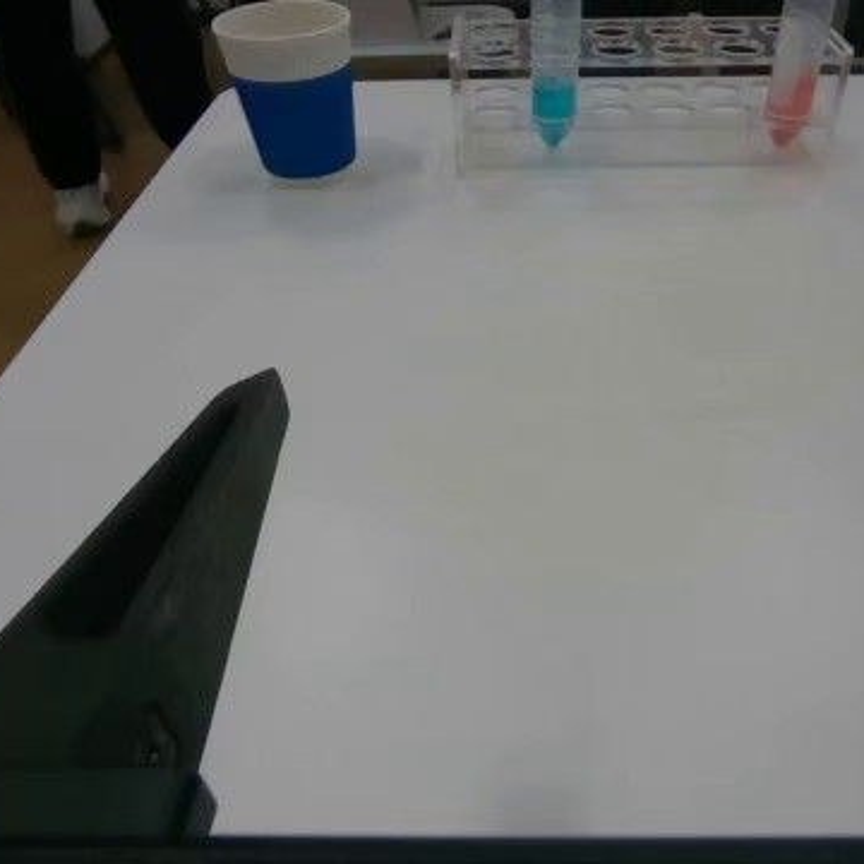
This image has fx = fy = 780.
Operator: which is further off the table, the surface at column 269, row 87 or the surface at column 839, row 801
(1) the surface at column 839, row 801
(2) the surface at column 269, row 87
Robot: 2
